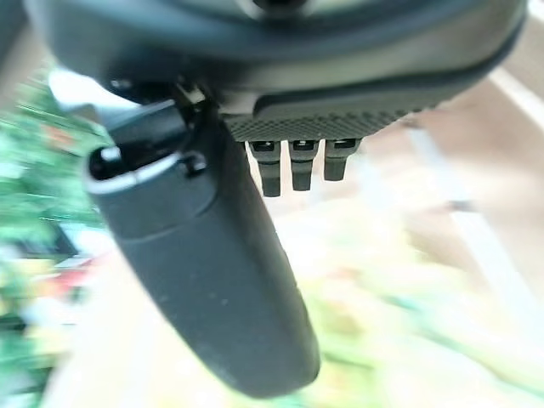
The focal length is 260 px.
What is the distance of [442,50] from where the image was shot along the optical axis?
0.047 m

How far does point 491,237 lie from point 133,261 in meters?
0.260

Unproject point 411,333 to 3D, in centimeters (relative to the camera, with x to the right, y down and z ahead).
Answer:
(10.9, 9.6, 19.8)

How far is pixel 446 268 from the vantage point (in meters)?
0.213

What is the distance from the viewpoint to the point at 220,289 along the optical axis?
71 mm

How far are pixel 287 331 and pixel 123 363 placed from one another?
0.931ft

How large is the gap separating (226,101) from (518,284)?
23.6cm

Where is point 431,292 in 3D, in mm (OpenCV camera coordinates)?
(131, 68, 208)

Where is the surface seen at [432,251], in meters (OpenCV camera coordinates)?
(0.143, 0.037, 0.227)

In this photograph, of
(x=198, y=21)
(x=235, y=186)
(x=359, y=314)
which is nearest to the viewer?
(x=198, y=21)

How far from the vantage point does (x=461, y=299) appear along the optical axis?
0.195m

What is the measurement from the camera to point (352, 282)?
0.245 m

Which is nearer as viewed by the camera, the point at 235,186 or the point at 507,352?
the point at 235,186

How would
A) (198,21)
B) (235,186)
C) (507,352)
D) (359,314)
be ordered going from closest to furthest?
(198,21) → (235,186) → (507,352) → (359,314)

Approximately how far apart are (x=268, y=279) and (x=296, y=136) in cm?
4.7

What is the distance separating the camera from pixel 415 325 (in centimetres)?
20.0

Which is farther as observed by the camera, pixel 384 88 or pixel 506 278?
pixel 506 278

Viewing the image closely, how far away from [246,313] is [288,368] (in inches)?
1.33

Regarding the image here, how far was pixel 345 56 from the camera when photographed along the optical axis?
4.8cm

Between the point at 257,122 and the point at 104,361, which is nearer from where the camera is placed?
the point at 257,122

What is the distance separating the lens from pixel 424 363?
0.183 m

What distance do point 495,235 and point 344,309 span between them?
0.138m

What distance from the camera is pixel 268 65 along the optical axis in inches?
1.94
